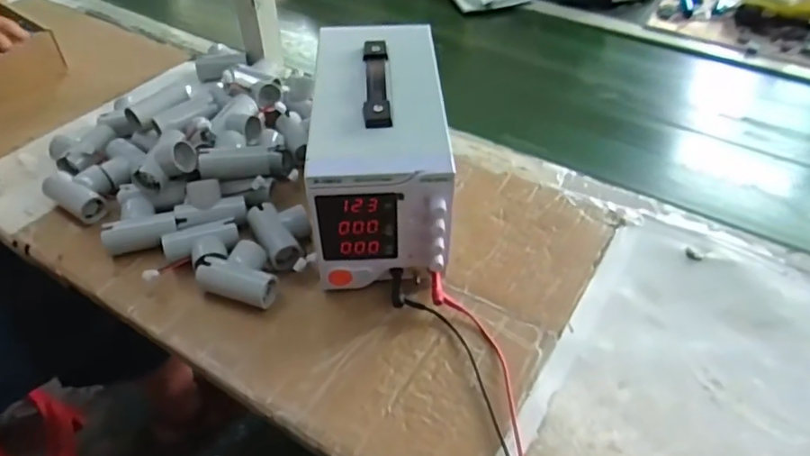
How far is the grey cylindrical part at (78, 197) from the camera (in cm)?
65.4
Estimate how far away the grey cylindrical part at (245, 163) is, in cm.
65.5
